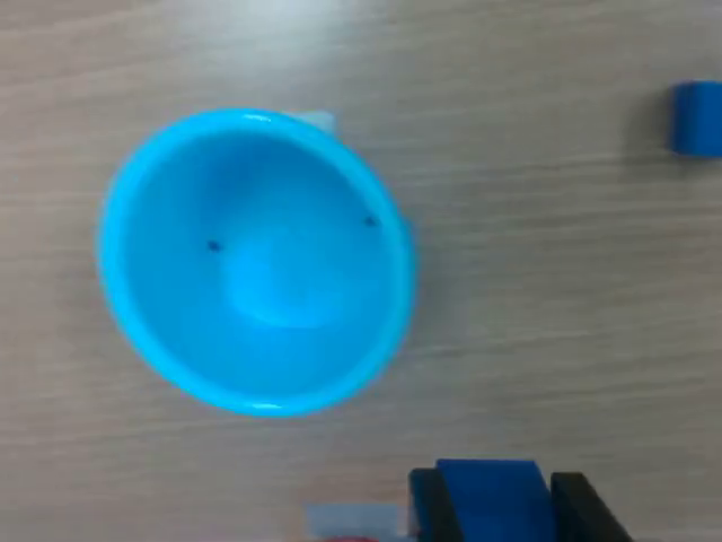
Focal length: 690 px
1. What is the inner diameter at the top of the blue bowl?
4 in
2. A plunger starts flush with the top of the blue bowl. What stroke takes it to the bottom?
3 in
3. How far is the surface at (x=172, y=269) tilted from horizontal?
86 deg
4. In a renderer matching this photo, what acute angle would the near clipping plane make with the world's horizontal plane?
15 deg
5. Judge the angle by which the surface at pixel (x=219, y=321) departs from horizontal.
89 deg
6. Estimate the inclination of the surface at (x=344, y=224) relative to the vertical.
85 deg
